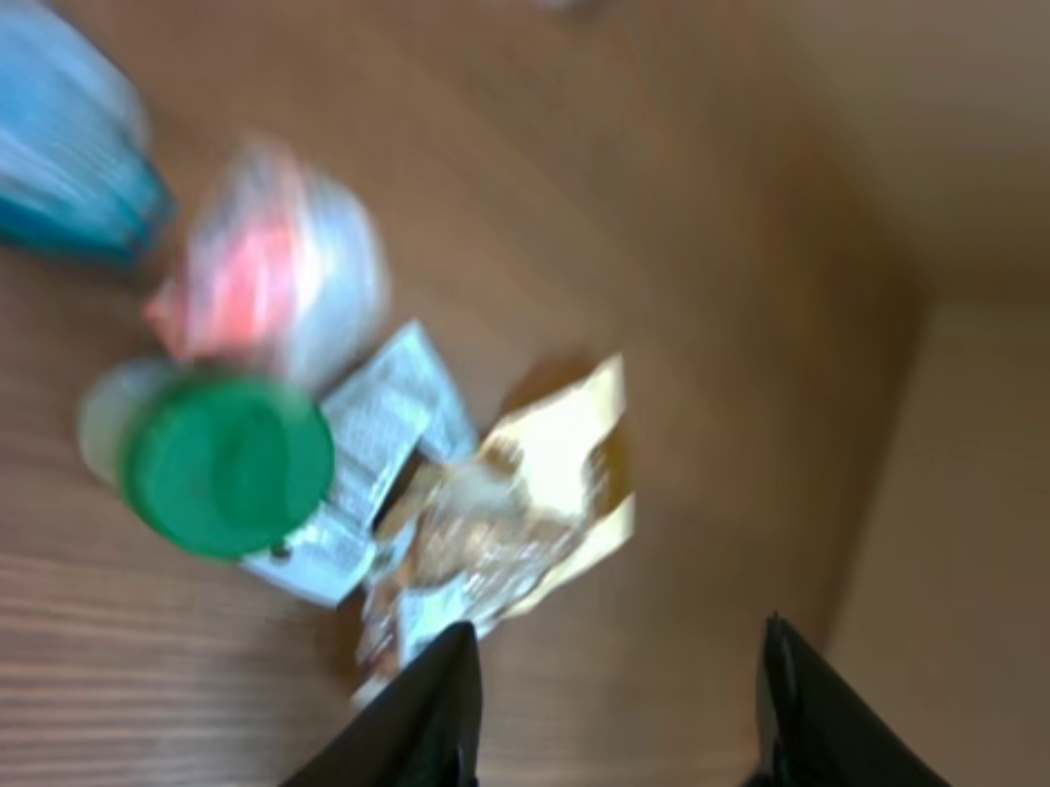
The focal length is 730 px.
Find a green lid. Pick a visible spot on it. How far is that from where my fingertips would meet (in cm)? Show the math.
Where the fingertips would meet: pixel (616, 658), depth ~ 9.5 cm
Green lid: pixel (228, 455), depth ~ 25.2 cm
Ahead = object depth - fingertip depth = 25.2 - 9.5 = 15.7 cm
Right of the fingertips ~ -13.8 cm
Down from the fingertips ~ -1.5 cm
Total distance = sqrt(ahead**2 + right**2 + down**2) = sqrt(15.7**2 + (-13.8)**2 + (-1.5)**2) = 21.0 cm
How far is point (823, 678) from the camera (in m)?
0.075
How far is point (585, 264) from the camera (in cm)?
48.6
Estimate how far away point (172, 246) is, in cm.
29.9
